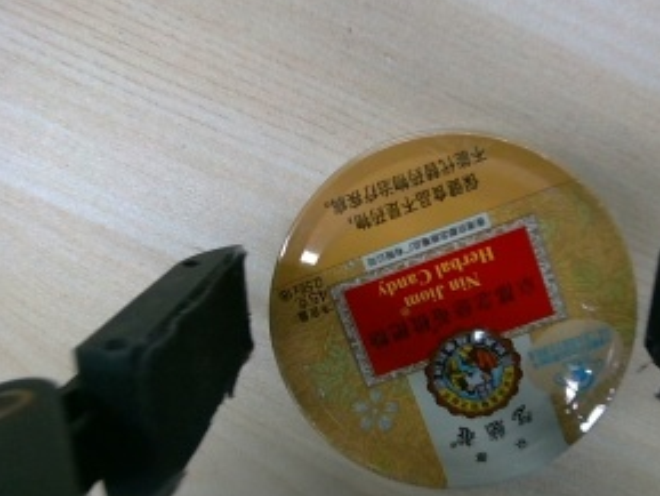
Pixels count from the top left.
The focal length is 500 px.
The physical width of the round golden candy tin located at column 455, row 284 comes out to 70 mm.
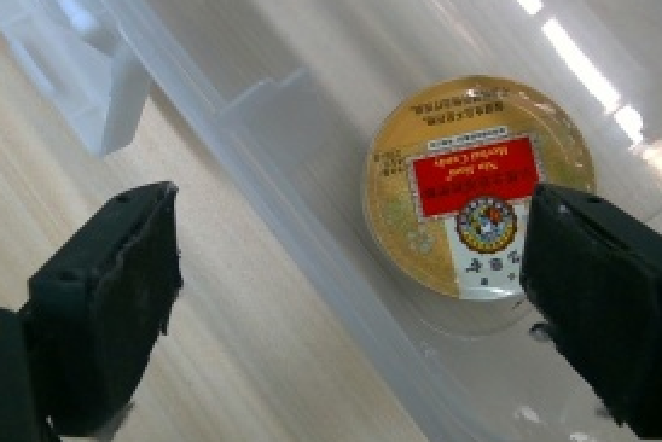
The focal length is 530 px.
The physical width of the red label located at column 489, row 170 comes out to 15 mm.
